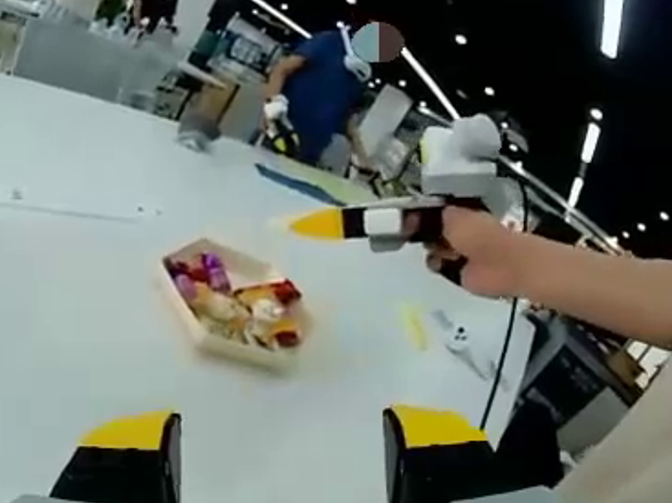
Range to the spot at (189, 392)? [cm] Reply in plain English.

The distance from the camera to the spot at (189, 392) is 31.9 cm.

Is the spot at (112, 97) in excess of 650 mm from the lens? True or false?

true

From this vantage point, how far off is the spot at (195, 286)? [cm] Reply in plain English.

The z-distance from the camera to the spot at (195, 286) is 40.4 cm.

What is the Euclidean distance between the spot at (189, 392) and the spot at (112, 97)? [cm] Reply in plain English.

The spot at (189, 392) and the spot at (112, 97) sit about 116.5 cm from each other.

